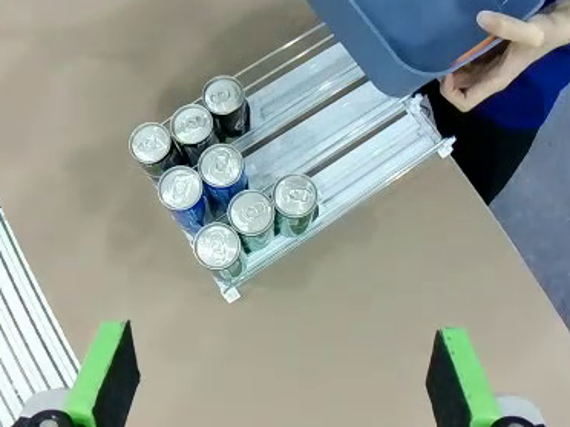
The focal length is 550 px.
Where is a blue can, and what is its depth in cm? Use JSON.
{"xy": [221, 162], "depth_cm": 62.1}
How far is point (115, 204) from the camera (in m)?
0.76
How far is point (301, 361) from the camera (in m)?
0.70
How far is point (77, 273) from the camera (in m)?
0.73
